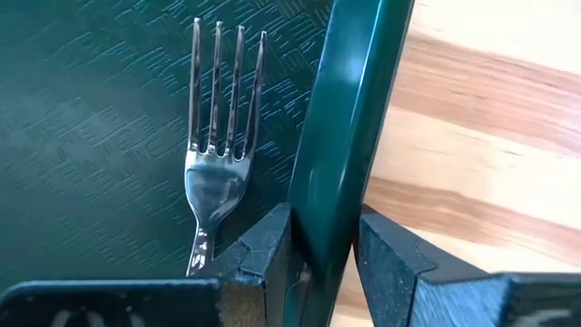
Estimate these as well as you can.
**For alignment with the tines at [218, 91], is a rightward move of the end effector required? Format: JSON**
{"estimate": false}

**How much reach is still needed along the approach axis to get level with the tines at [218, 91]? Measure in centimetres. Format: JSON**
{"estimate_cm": 2.2}

